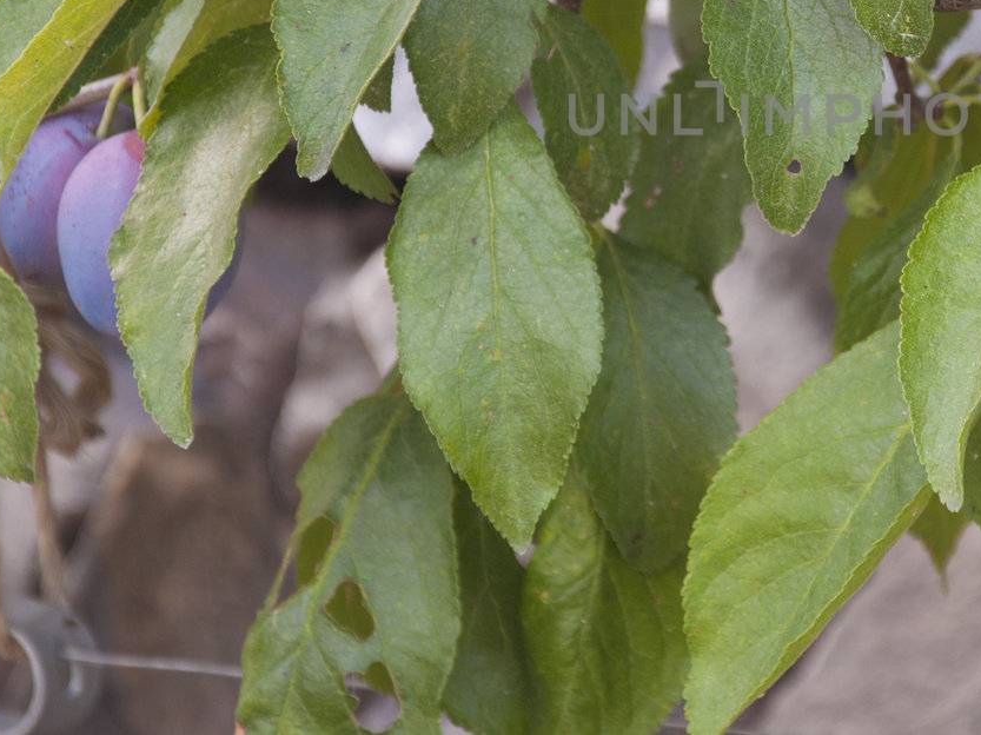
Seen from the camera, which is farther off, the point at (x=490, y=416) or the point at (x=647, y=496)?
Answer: The point at (x=647, y=496)
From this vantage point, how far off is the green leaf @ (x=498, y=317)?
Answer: 49.2 cm
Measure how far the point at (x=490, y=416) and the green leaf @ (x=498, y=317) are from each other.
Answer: 1.9 cm
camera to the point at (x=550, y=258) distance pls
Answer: 49.7 cm
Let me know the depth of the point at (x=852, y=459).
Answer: 50.4 cm
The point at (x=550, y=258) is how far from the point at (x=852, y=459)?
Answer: 7.1 cm
